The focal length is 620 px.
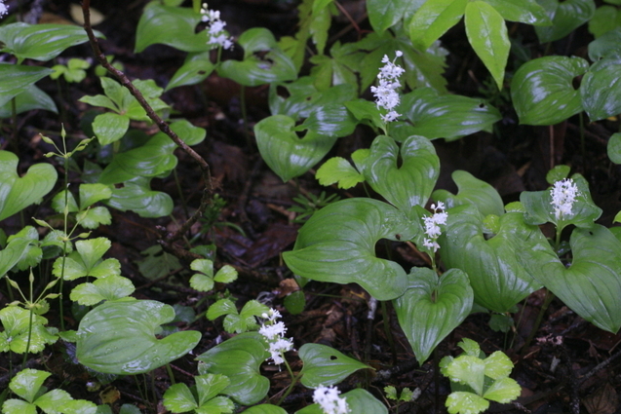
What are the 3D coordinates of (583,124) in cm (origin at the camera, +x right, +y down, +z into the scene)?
(147, -45, 334)

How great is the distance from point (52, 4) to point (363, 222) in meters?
3.20

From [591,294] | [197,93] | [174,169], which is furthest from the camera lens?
[197,93]

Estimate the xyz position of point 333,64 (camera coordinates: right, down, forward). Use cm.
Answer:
(12, -76, 329)

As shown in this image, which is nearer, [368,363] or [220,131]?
[368,363]

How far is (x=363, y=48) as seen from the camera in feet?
10.6

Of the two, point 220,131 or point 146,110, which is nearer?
point 146,110

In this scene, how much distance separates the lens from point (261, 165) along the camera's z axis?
3.44 m

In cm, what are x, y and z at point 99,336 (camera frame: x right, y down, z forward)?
(-71, 44, 206)

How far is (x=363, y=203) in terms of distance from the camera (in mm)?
2365

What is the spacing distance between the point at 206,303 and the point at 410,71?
1566 mm

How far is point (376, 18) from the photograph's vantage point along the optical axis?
278cm

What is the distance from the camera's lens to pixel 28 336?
218 centimetres

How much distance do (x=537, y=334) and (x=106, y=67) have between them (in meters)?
2.11

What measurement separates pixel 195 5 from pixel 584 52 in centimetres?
228

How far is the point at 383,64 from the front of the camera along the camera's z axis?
312 cm

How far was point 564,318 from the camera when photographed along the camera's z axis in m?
2.64

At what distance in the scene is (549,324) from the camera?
2604mm

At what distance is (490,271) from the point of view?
7.11ft

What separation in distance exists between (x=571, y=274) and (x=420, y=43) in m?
1.13

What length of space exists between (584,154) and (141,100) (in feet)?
7.13

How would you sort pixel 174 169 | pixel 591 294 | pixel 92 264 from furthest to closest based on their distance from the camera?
1. pixel 174 169
2. pixel 92 264
3. pixel 591 294

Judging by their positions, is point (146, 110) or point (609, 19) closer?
point (146, 110)
